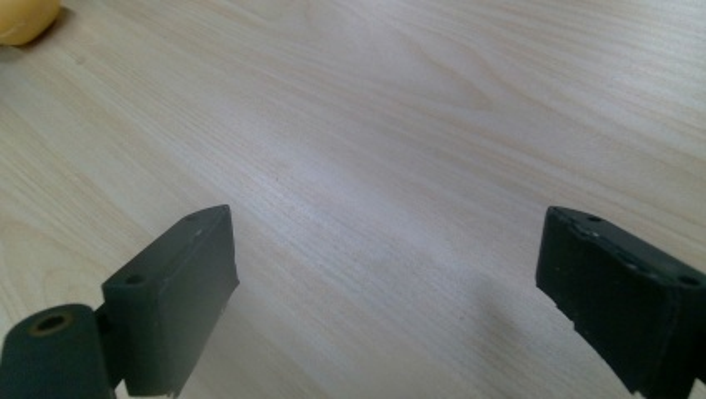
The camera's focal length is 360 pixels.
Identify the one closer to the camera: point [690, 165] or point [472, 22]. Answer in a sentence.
Of the two, point [690, 165] and point [472, 22], the one nearest the camera is point [690, 165].

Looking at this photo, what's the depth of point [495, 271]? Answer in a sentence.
From the viewpoint of this photo, point [495, 271] is 5.1 in away.

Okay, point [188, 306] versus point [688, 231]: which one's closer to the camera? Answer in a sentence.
Looking at point [188, 306] and point [688, 231], what sits nearer the lens is point [188, 306].

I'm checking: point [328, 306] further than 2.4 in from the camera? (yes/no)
Yes

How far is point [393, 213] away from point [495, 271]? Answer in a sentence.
Point [393, 213] and point [495, 271] are 1.7 in apart.

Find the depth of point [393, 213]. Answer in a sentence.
Measured from the camera, point [393, 213] is 5.6 in away.

